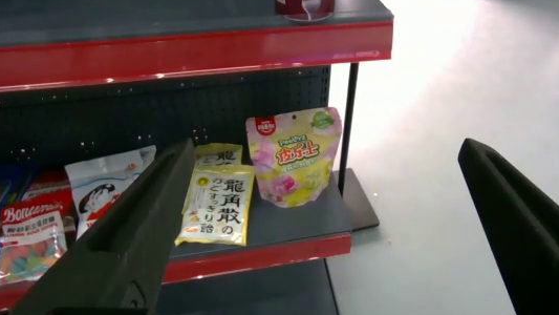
Estimate the distance from the camera to the surface at [256, 139]. In m, please. Round it. Answer: around 0.61 metres
Please identify which of the surface at [189, 233] and the surface at [41, 114] is nearest the camera. Answer: the surface at [189, 233]
Can you estimate how far the surface at [222, 19] is from the surface at [41, 114] in m? Round it. Answer: around 0.59 metres
